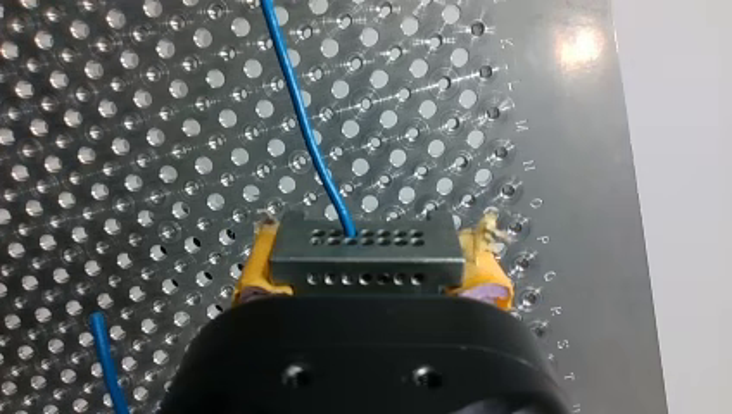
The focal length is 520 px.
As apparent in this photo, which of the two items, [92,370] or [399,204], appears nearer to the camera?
[399,204]

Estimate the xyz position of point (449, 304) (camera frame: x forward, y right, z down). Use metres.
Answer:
(0.086, 0.014, 0.015)

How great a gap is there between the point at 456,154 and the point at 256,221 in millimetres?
112

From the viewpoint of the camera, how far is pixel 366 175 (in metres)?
0.270

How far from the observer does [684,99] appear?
0.258 metres

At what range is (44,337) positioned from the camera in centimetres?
30.5

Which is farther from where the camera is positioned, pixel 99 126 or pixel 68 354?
pixel 68 354

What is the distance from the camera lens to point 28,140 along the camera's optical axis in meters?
0.278

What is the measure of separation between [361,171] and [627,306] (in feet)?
0.518

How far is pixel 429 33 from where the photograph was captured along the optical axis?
25.2 centimetres

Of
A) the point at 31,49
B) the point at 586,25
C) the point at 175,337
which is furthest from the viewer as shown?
the point at 175,337

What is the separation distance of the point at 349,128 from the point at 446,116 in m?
0.049

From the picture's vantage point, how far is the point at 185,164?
27.5 cm

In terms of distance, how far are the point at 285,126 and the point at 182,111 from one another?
0.054m

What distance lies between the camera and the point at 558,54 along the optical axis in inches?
9.83

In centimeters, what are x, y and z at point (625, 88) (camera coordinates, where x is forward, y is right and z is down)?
(25.8, 13.0, -6.2)

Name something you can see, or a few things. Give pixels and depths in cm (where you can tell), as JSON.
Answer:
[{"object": "perforated metal counter", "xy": [130, 188], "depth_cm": 28.1}, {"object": "thin blue cable", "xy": [304, 130]}]

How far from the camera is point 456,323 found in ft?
0.270
